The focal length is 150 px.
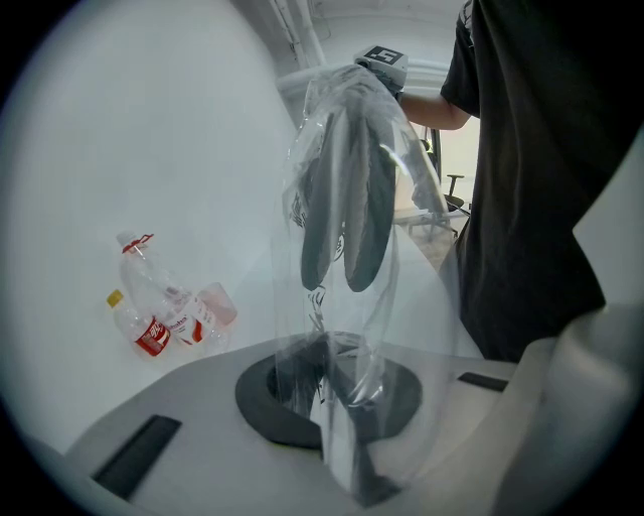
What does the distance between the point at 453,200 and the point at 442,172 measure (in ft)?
2.372

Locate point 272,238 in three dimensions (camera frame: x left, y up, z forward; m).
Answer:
(0.247, 0.095, 0.720)

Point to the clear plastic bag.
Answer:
(346, 333)

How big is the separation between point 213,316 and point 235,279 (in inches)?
7.81

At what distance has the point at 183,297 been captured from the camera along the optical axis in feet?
0.768

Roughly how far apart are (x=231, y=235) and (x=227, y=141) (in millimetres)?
377

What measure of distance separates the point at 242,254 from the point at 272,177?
22.46 inches

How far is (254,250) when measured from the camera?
586 mm

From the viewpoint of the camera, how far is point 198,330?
22.6 centimetres

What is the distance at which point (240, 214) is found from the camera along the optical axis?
523 millimetres

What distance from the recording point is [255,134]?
0.642 metres

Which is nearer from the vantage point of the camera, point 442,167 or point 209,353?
point 209,353

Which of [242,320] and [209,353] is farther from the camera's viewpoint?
[242,320]

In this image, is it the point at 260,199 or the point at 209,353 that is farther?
the point at 260,199

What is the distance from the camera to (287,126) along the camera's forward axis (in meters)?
1.209

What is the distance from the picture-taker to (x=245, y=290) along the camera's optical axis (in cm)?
45.0

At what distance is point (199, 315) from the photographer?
23.4 cm

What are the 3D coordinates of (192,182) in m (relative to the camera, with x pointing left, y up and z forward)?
(0.349, 0.201, 0.310)
